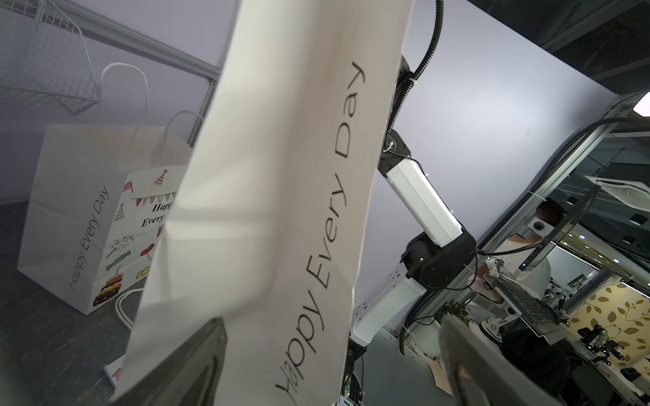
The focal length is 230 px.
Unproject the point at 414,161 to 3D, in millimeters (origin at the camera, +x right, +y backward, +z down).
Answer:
(142, -372, -59)

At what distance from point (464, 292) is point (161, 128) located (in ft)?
3.15

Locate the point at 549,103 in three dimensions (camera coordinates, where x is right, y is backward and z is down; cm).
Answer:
(60.2, -61.8, -24.8)

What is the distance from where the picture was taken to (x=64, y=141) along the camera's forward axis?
0.33 meters

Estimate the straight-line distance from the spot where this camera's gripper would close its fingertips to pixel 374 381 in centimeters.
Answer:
69.6

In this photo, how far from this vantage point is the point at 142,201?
1.260ft

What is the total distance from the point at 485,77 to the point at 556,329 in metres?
0.74

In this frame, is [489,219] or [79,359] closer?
[79,359]

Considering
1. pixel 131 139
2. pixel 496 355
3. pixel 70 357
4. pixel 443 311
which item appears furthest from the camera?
pixel 443 311

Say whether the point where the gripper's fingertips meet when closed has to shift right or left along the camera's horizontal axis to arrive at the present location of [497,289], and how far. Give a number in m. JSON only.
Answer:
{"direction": "right", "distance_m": 0.480}

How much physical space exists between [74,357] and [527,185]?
1060 millimetres

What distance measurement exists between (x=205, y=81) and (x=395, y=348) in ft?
3.50

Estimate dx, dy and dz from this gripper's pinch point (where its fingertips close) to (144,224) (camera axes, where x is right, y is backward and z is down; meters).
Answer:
(-0.333, -0.316, -0.009)

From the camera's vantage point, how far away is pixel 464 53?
63.4 centimetres

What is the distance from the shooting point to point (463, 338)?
7.6 cm

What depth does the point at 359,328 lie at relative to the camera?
1.597 ft

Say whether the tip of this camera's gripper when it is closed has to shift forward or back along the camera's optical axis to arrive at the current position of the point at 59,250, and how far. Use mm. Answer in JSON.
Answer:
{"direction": "forward", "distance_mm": 281}

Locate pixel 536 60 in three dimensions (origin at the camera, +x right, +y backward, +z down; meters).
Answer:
(0.555, -0.606, -0.349)

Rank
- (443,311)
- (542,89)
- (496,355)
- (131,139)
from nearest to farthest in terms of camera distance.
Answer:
(496,355)
(131,139)
(542,89)
(443,311)

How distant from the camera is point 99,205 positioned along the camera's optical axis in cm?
35.0

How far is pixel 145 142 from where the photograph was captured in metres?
0.48

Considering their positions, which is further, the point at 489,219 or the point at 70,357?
the point at 489,219

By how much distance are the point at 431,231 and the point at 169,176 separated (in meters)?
0.48

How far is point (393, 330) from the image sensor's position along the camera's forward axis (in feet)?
2.82

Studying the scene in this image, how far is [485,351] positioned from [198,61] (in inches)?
33.77

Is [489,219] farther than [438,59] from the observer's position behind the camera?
Yes

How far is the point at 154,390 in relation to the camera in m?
0.06
